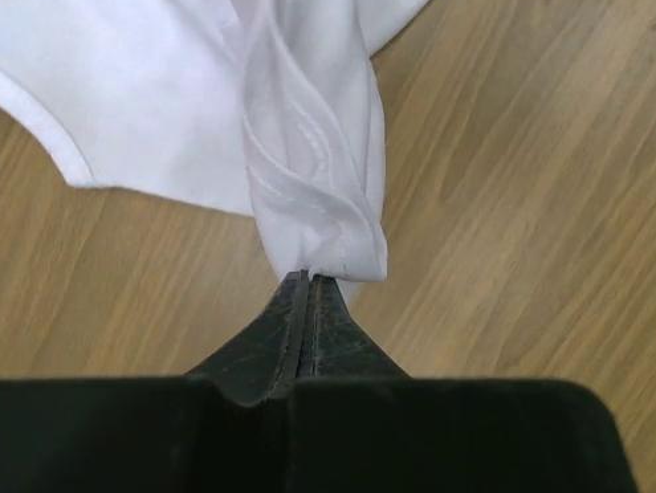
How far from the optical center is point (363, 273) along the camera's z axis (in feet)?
0.458

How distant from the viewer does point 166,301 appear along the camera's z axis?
0.881 feet

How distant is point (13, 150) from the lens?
25.8cm

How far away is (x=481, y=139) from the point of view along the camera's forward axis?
0.771 ft

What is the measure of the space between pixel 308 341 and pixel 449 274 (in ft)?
0.554

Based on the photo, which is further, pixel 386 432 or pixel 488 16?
pixel 488 16

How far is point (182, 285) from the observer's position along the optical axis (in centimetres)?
26.6

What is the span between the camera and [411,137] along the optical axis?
238 millimetres

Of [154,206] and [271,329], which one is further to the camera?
[154,206]

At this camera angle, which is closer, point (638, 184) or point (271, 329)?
point (271, 329)

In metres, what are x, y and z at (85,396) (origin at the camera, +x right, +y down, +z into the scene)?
(-0.016, 0.010, 0.034)

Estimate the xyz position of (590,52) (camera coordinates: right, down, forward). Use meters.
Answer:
(0.115, -0.085, 0.222)

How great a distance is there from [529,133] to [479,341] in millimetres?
103

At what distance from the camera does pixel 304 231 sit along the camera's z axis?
15.2 centimetres

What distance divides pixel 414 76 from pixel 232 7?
8.6cm

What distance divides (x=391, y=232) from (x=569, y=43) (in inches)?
4.53

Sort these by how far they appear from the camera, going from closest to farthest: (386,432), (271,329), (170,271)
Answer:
(386,432) → (271,329) → (170,271)

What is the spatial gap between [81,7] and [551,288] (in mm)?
259

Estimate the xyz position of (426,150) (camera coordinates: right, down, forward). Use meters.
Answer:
(0.045, -0.045, 0.238)

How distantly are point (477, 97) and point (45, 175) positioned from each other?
214mm

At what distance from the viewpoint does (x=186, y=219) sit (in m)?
0.257

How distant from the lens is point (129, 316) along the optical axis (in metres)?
0.273

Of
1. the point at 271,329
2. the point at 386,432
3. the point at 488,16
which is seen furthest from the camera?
the point at 488,16
